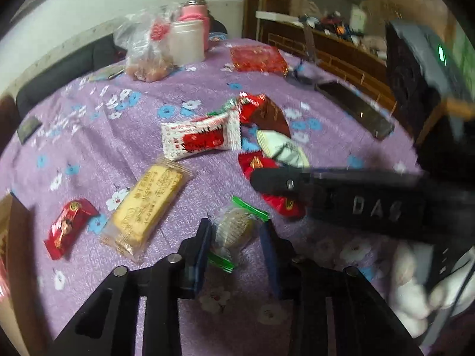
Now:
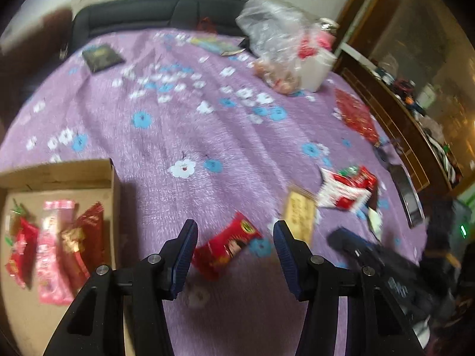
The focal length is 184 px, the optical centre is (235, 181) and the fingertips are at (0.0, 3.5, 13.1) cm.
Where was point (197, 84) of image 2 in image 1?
[81, 114]
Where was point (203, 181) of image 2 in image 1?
[64, 184]
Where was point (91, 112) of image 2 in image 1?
[18, 172]
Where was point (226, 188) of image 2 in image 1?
[79, 183]
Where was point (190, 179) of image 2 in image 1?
[59, 187]
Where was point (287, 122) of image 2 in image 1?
[142, 101]
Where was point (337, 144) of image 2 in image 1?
[218, 92]
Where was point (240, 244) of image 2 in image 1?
[68, 222]
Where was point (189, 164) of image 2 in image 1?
[59, 176]
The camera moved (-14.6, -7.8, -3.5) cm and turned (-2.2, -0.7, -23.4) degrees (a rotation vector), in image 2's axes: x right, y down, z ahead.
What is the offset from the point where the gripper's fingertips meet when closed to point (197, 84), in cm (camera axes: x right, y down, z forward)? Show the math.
Same point in image 1: (81, 114)
Lens distortion: too large to triangulate
Estimated depth: about 25.7 cm
Right of the camera: about -5.9 cm
Down from the camera: about -15.3 cm
From the fingertips = (right, down, depth) - fingertips = (-5.9, -15.3, 25.7) - (0.0, 3.5, 13.1) = (-5.9, -18.8, 12.6) cm
If I closed now, would that point be between the fingertips? no
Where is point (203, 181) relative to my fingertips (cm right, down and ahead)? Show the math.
Same point in image 1: (64, 184)
Lens distortion: too large to triangulate
Estimated depth: about 17.7 cm
Right of the camera = (x - centre x) * depth / focal length = (203 - 235) * 17.7 / 184 = -3.1 cm
Down from the camera = (y - centre y) * depth / focal length = (181 - 181) * 17.7 / 184 = 0.0 cm
From the fingertips = (right, down, depth) - fingertips = (-3.1, 0.0, 17.7) - (0.0, 3.5, 13.1) = (-3.1, -3.5, 4.6) cm
If I closed now, would that point be between the fingertips? no
